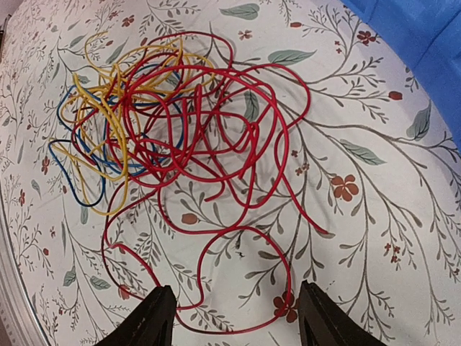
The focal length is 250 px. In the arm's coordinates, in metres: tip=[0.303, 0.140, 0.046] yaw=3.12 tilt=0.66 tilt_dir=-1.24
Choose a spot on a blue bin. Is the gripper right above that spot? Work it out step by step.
Blue bin: at (421, 29)
Going straight down, the gripper lands at: (253, 274)
Offset right in the picture: about 0.095 m
Offset up in the picture: about 0.110 m
Picture right, in the arm's axes = (cos(yaw), sin(yaw)) = (cos(3.12), sin(3.12)) = (-1.000, 0.022)
Picture up, in the arm's axes = (-sin(yaw), cos(yaw)) = (-0.022, -1.000)
Move = offset right * picture right + offset up * picture up = 0.095 * (-1.000, 0.022) + 0.110 * (-0.022, -1.000) = (-0.097, -0.108) m
New position = tip + move = (0.303, 0.140) + (-0.097, -0.108) = (0.206, 0.032) m
Distance to move = sqrt((-0.097)^2 + (-0.108)^2) = 0.145 m
Lined up (within 0.02 m)? 0.145 >= 0.02, so no
